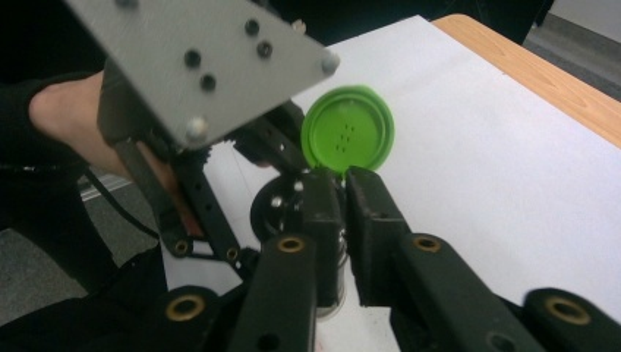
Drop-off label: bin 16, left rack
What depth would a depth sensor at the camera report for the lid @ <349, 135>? About 5.6 in.
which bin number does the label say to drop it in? bin 16
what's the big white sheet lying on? a light wood tabletop
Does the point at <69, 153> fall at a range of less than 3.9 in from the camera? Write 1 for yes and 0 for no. 0
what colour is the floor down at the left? grey
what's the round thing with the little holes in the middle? It looks like a green plastic lid.
